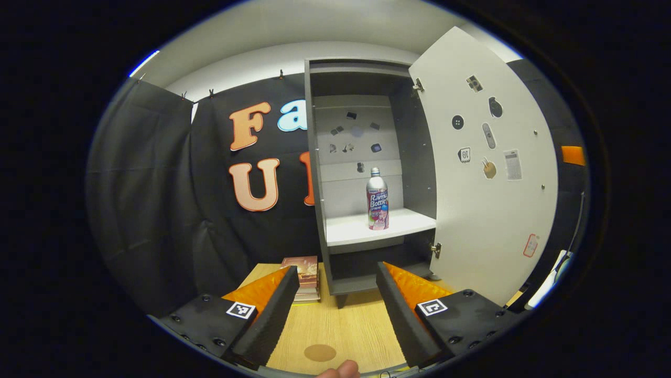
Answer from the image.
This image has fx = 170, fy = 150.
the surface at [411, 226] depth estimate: 48.0 centimetres
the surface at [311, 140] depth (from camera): 40.0 centimetres
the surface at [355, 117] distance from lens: 72.2 centimetres
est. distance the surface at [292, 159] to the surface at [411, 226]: 72.6 centimetres
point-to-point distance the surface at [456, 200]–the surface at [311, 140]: 42.3 centimetres
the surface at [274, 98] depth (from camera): 90.6 centimetres
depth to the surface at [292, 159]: 91.4 centimetres
